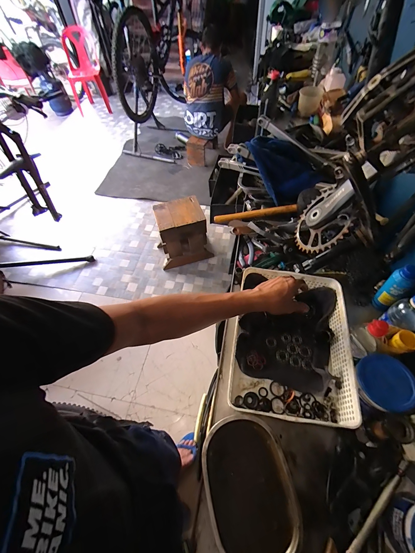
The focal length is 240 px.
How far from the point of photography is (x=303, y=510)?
45.0 centimetres

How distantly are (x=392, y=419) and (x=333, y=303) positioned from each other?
0.837 ft

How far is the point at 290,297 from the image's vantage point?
48.6 centimetres

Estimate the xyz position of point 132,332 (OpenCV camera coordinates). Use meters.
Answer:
(-0.117, 0.088, 0.377)

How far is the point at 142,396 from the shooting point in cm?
131.0

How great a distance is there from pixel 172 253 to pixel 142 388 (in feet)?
2.854

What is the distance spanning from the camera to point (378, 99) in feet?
0.912

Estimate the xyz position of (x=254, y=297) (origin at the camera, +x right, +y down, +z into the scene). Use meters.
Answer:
(0.091, 0.041, 0.465)

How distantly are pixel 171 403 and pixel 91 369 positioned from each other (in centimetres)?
51.6

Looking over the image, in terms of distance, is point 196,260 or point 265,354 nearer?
point 265,354

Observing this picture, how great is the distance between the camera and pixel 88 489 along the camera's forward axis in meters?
0.272

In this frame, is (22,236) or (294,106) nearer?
(294,106)

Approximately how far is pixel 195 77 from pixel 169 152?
28.83 inches

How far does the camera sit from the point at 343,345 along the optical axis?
1.749 feet

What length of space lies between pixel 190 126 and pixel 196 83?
324mm

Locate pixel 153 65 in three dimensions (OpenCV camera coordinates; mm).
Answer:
(-430, -1690, 1922)

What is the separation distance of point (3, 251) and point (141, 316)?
206.7cm

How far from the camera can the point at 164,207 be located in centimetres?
158.1

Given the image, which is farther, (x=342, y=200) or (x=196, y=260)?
(x=196, y=260)

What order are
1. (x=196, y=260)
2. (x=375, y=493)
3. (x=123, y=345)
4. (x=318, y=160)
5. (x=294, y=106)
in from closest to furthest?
(x=123, y=345)
(x=375, y=493)
(x=318, y=160)
(x=294, y=106)
(x=196, y=260)

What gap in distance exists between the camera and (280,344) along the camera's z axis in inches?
23.28

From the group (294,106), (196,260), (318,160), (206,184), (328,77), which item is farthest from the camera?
(206,184)

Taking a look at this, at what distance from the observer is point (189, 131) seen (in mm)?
2341
